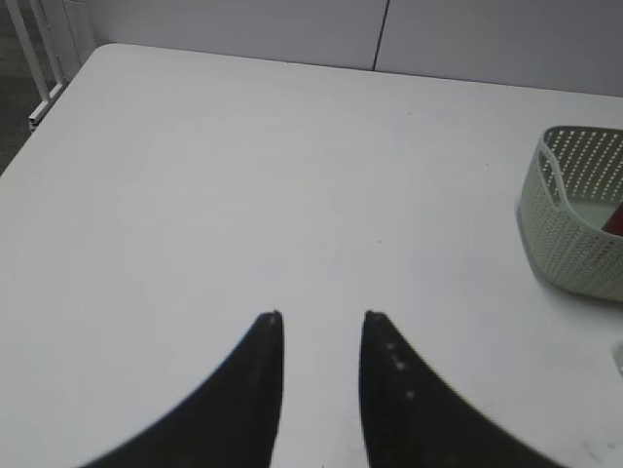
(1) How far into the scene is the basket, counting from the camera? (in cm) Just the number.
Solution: 36.7
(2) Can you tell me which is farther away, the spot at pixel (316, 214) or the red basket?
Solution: Not visible
